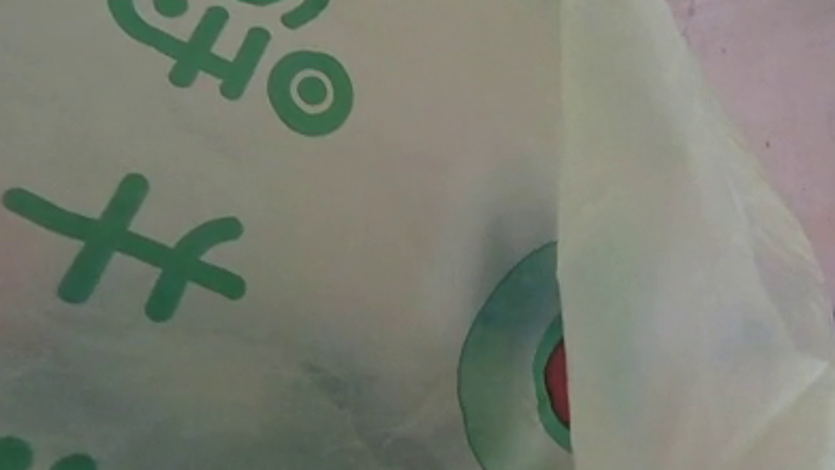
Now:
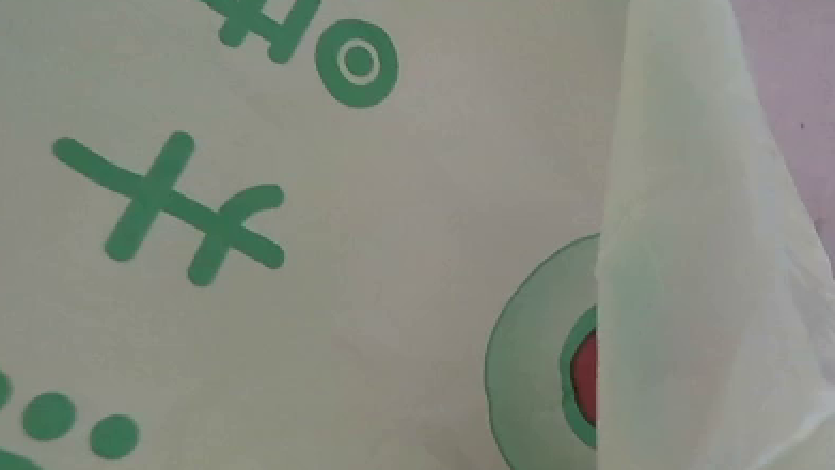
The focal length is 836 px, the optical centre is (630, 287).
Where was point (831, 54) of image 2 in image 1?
[797, 76]
